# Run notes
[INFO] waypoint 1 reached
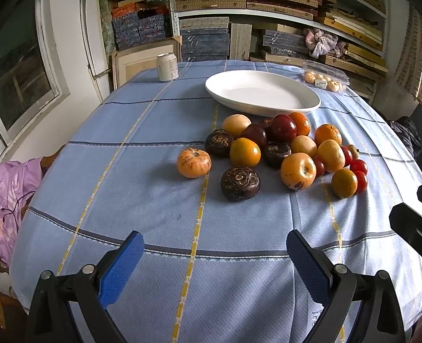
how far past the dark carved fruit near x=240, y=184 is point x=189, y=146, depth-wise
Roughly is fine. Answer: About 8 centimetres further away.
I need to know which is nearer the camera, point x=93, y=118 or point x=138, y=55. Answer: Closer: point x=93, y=118
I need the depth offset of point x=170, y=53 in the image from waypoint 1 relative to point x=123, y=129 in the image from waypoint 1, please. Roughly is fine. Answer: Depth difference is 14 centimetres.
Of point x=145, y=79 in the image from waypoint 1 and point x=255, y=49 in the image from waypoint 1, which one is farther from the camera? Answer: Point x=255, y=49 in the image from waypoint 1 is further away.
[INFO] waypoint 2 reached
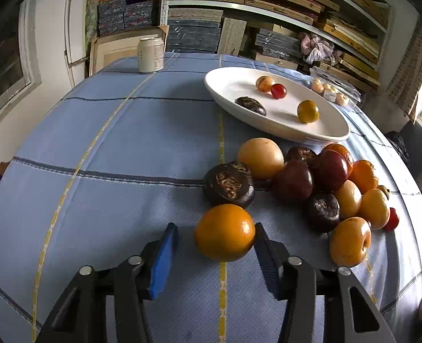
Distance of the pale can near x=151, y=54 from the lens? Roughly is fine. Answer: Maybe 32 centimetres.
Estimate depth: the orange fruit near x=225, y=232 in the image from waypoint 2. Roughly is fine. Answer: Somewhere near 9 centimetres.
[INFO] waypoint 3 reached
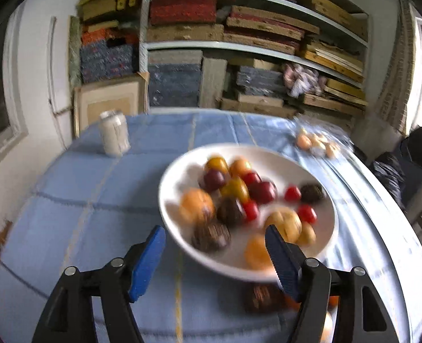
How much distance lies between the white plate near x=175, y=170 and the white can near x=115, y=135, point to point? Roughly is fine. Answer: My estimate is 17 centimetres.
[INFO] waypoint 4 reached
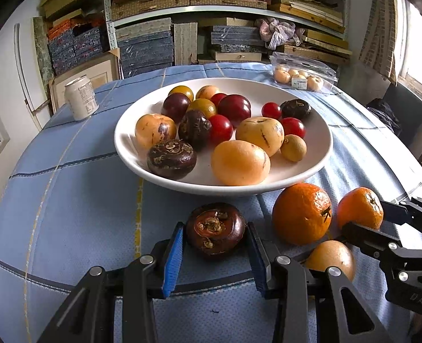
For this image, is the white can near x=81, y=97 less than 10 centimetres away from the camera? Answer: no
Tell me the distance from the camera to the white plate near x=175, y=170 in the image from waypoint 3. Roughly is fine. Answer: Maybe 26 centimetres.
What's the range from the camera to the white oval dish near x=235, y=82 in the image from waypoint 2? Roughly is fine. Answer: It's about 31 centimetres away.
